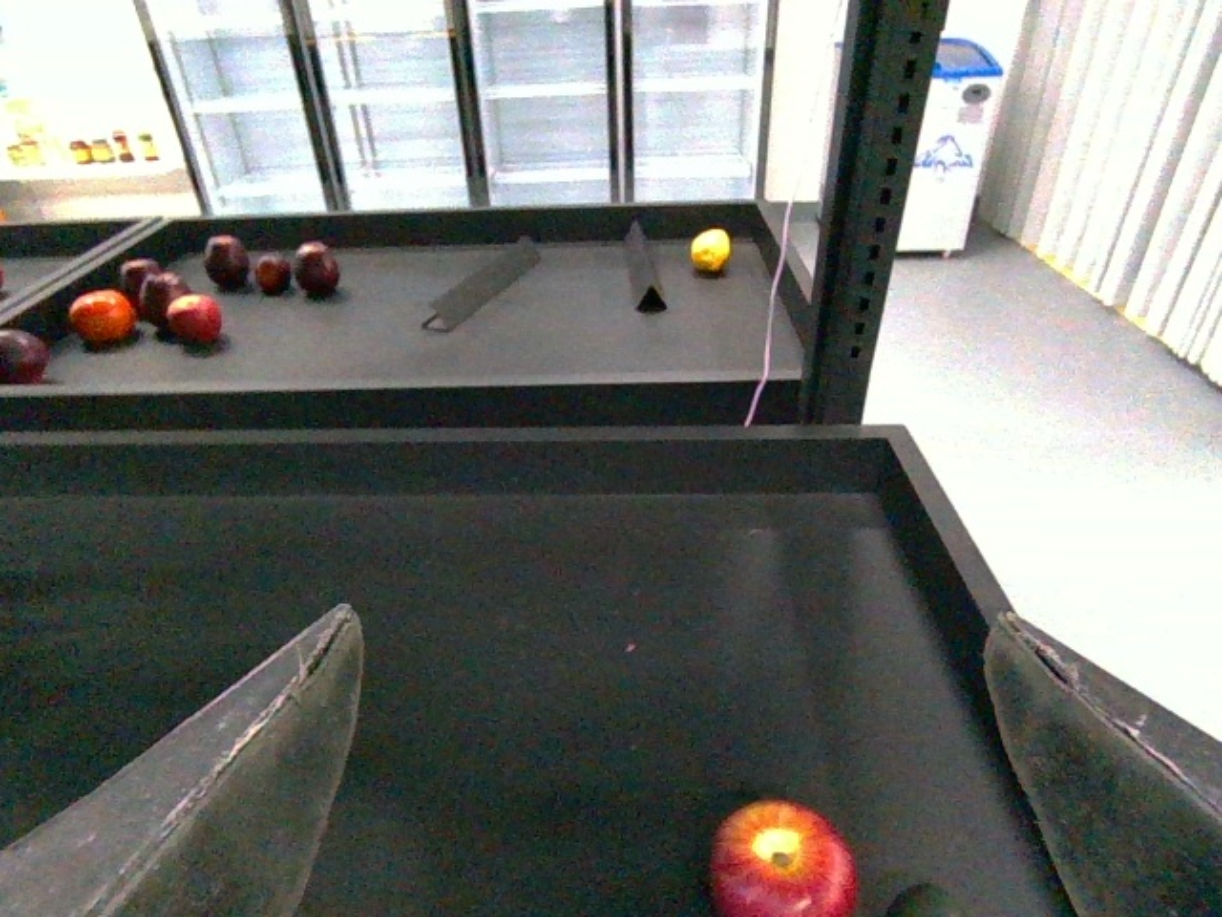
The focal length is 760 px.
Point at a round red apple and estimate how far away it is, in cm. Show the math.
Location: (783, 860)
Edges: (713, 858), (852, 858)
Size in the image = 852 - 713 = 139 px
True size ≈ 7.7 cm
Depth = focal length · true size / size in the image = 760 · 7.7 / 139 = 42.1 cm
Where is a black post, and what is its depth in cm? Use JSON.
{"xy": [892, 37], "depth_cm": 59.2}
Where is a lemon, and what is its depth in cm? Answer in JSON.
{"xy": [711, 247], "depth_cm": 132.2}
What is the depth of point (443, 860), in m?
0.486
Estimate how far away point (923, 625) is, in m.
0.650
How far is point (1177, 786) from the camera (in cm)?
7.0
